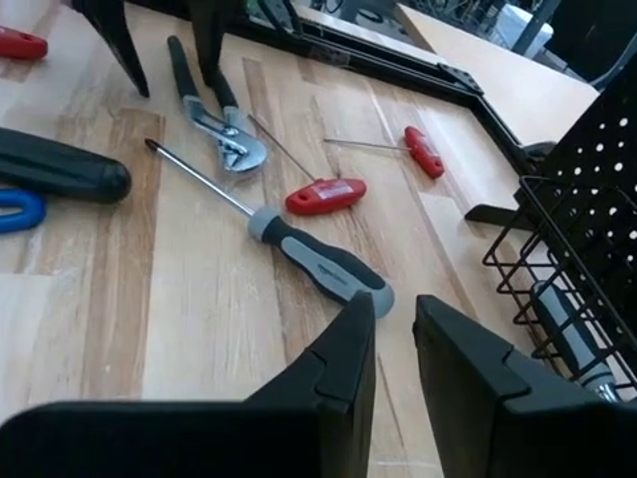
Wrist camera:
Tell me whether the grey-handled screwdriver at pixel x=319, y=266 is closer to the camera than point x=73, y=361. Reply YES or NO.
NO
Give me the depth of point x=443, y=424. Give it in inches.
roughly 3.1 in
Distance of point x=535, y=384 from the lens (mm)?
roughly 59 mm
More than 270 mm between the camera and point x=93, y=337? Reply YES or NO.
NO
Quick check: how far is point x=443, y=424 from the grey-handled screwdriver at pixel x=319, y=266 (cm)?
roughly 18.9 cm
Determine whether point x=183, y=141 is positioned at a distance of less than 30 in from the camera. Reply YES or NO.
YES
